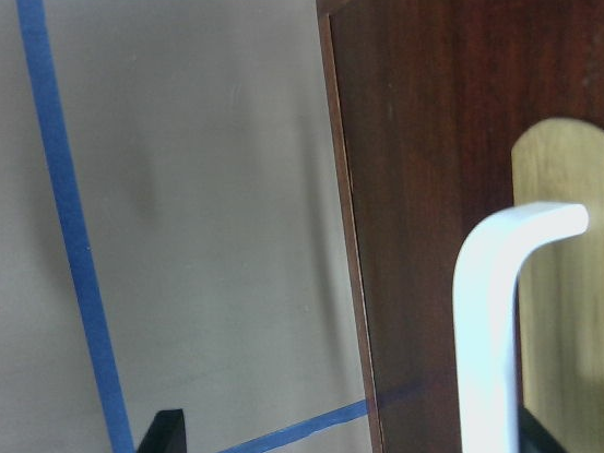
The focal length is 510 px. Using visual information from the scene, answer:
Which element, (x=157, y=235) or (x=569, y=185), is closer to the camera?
(x=569, y=185)

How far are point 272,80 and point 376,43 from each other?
0.062 metres

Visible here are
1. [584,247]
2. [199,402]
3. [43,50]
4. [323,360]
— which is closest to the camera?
[584,247]

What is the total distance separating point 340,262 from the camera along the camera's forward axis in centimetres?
29.7

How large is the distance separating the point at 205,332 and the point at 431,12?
18.5 centimetres

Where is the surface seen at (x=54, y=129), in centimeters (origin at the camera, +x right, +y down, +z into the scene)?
(-11.0, -4.3, 22.7)

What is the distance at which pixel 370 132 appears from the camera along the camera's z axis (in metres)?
0.245

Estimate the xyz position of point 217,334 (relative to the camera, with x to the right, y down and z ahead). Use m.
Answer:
(-0.045, 0.058, 0.272)

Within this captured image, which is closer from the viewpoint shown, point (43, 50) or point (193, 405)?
point (43, 50)

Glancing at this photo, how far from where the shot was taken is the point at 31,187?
0.743ft

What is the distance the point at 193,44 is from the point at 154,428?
0.184 metres

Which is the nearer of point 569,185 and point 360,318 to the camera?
point 569,185

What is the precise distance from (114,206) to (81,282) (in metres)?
0.039

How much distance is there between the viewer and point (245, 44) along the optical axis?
25.7 cm

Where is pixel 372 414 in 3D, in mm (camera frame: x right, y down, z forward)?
(43, 115, 310)

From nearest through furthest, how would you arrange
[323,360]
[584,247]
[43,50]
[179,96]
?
1. [584,247]
2. [43,50]
3. [179,96]
4. [323,360]

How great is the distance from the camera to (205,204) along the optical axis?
26.0 cm

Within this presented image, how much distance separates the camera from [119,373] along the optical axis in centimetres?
25.3

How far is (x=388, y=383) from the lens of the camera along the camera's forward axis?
0.281m

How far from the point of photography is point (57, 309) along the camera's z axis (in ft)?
0.779

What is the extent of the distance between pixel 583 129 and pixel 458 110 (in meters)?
0.051

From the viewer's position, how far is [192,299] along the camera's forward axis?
0.264m

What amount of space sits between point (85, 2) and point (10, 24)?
0.106 feet
